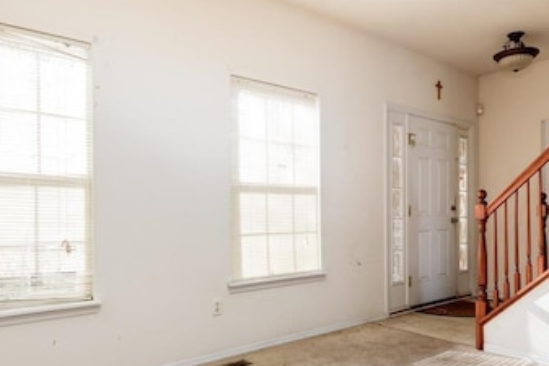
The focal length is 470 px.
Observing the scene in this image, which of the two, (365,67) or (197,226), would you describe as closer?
(197,226)

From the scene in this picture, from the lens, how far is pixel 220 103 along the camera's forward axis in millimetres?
3429

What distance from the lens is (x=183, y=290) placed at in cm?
317

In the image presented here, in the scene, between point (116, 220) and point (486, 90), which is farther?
point (486, 90)

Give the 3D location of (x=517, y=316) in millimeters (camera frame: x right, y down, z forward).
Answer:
(1710, 940, 3129)

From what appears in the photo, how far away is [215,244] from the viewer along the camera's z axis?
3350 millimetres

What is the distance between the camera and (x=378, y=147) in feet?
14.7

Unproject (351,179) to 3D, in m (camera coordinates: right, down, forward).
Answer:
(0.71, -0.02, 4.25)

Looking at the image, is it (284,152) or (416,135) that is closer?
(284,152)

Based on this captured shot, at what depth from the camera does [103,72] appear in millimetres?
2939

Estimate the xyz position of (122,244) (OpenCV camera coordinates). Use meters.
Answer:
(-0.93, 0.39, 2.93)

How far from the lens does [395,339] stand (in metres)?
3.71

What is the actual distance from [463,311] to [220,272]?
2.73 meters

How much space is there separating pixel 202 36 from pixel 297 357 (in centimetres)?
239

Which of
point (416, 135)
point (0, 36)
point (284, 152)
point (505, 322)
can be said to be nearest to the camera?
point (0, 36)

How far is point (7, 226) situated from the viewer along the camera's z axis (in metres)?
2.59

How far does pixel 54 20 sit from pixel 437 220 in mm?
4063

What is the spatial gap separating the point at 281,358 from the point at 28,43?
8.32 feet

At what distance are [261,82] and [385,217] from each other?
1.82m

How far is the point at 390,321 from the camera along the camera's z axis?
4317mm

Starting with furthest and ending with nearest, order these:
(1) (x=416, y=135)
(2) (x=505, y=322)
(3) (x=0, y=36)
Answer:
(1) (x=416, y=135) → (2) (x=505, y=322) → (3) (x=0, y=36)

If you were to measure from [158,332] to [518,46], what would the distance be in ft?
13.5

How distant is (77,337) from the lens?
2731mm
